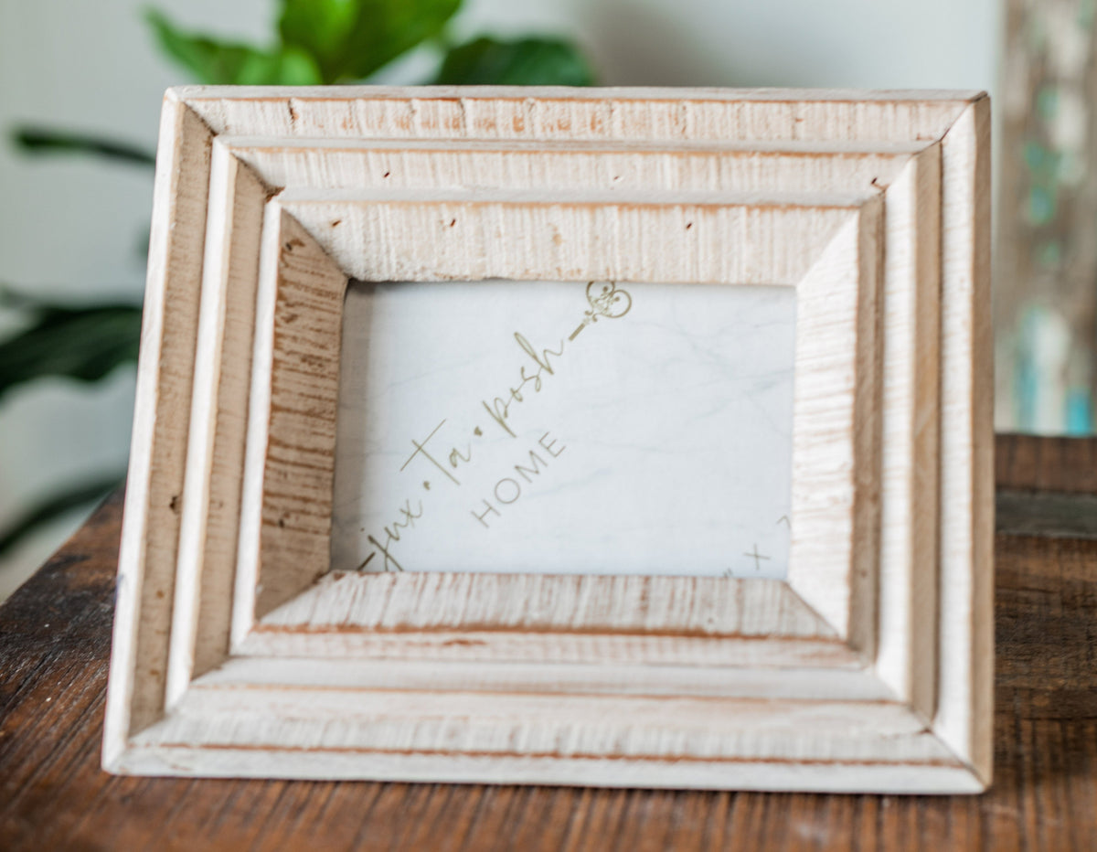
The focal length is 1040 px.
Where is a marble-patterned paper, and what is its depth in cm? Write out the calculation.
Pixel: (565, 429)
Endpoints: (338, 432), (789, 425)
Size in the image = √((789 − 338)² + (432 − 425)²) = 451 px
Physical size ≈ 16.5 cm
Distance from the camera = focal length × physical size / size in the image = 1040 × 16.5 / 451 = 38.0 cm
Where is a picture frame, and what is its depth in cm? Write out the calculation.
Pixel: (564, 639)
Endpoints: (130, 468), (992, 429)
Size in the image = √((992 − 130)² + (468 − 429)²) = 863 px
Physical size ≈ 29.7 cm
Distance from the camera = focal length × physical size / size in the image = 1040 × 29.7 / 863 = 35.8 cm
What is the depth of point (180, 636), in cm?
35.5
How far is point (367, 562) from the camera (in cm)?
37.8
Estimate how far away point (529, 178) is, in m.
0.37
